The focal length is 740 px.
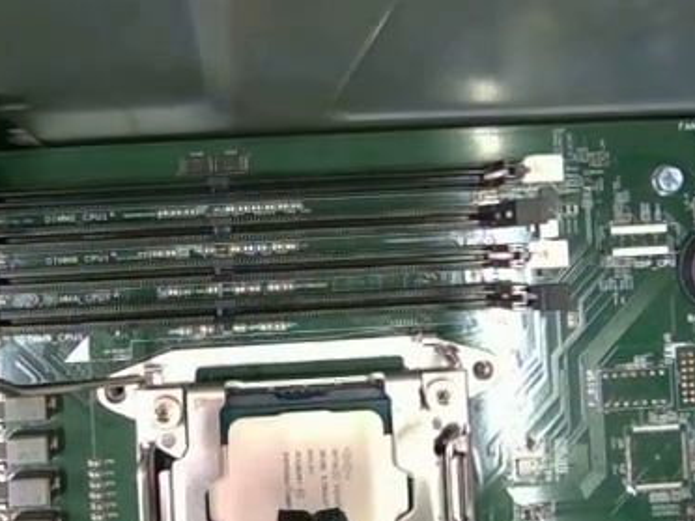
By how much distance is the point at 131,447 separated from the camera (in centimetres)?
18.4

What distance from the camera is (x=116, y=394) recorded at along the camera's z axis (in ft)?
0.600

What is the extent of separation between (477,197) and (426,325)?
35mm

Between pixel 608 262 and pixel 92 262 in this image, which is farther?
pixel 608 262

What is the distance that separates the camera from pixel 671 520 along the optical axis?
20.6cm

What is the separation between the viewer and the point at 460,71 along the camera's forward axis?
148 mm

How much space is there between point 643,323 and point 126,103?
144 mm

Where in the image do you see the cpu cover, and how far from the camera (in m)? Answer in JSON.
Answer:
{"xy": [178, 488], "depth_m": 0.179}

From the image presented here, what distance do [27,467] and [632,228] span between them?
0.168 meters

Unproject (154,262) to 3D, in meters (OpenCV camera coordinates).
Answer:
(-0.049, 0.000, 0.184)

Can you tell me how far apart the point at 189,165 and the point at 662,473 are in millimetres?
148

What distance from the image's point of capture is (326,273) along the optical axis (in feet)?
0.623

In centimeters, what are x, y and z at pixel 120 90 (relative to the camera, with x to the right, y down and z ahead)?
(-4.6, -3.4, 14.5)

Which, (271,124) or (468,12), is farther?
(271,124)

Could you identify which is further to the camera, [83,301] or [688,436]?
[688,436]

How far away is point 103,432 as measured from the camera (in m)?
0.183

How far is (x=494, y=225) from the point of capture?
7.60 inches

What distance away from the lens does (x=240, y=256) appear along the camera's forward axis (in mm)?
187
